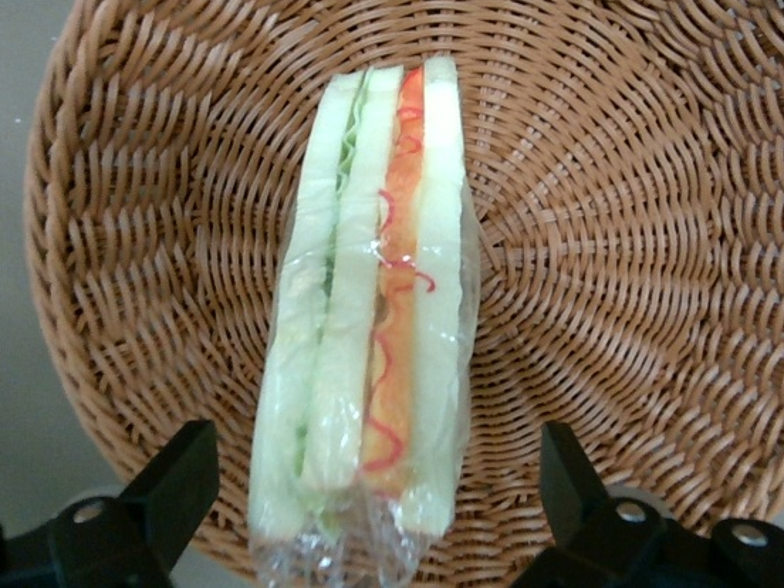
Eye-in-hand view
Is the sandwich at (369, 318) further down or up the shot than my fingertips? Up.
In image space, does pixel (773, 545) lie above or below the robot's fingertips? Below.
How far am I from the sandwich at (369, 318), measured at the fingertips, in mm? ~42 millimeters.
